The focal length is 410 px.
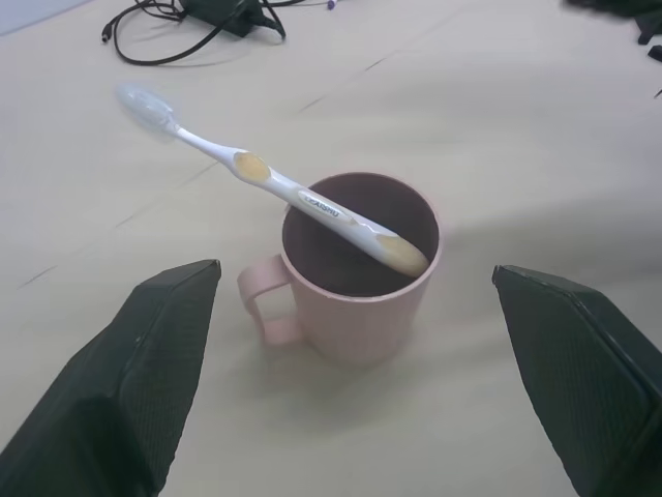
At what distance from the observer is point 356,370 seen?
0.259 meters

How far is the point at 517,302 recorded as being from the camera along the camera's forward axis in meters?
0.093

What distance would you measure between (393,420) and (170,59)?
17.83 inches

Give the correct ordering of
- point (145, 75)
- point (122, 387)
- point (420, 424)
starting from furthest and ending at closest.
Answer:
point (145, 75) → point (420, 424) → point (122, 387)

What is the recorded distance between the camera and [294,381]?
0.257 meters

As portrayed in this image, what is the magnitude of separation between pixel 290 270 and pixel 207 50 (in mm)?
396

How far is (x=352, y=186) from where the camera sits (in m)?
0.236

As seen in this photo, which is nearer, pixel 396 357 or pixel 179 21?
pixel 396 357

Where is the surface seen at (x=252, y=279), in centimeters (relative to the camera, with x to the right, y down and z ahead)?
(-4.2, 1.5, 22.4)

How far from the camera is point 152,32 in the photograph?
50.4 cm

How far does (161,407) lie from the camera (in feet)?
0.224

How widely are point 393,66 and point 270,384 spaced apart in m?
0.367

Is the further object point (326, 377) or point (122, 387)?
point (326, 377)

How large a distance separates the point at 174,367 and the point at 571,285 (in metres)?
0.077

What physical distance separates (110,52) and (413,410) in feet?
1.749

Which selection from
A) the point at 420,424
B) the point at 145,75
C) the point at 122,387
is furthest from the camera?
the point at 145,75

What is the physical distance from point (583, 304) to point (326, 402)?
20.2 centimetres

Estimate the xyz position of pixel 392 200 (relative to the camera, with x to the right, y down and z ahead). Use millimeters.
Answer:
(36, -30, 234)

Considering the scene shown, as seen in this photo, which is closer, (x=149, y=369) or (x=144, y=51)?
(x=149, y=369)

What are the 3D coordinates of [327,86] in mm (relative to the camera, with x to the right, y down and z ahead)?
(-3, -179, 438)

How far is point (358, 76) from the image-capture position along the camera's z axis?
44.5cm

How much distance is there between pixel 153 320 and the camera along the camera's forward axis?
0.219 feet

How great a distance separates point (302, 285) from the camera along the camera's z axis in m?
0.205
